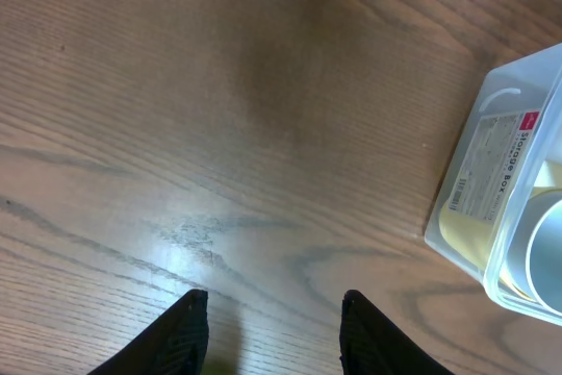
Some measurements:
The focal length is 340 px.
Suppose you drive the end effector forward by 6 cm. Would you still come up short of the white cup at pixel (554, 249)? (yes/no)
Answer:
yes
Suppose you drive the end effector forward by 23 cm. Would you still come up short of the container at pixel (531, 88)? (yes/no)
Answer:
no
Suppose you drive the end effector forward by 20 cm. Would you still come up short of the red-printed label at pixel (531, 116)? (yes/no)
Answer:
no
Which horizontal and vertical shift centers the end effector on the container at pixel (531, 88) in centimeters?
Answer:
right 17 cm, then up 4 cm
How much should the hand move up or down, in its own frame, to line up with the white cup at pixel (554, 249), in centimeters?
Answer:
down 5 cm
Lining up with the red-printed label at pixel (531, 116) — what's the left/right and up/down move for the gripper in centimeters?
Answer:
right 16 cm, then up 2 cm
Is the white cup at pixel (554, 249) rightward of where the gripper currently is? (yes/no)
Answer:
yes
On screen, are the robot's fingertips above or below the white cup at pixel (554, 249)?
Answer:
below
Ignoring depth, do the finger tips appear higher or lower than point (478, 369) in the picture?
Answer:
higher
